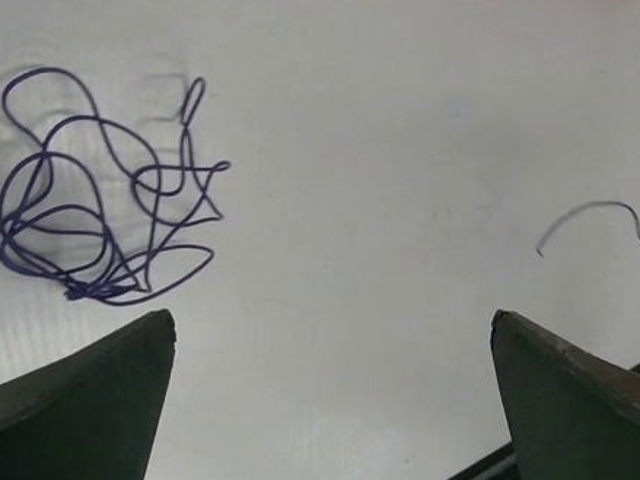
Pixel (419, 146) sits 368 millimetres from the camera.
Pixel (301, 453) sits 355 millimetres from the camera.
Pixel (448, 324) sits 428 millimetres from the camera.
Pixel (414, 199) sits 375 millimetres from the camera.
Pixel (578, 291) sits 561 millimetres from the camera.
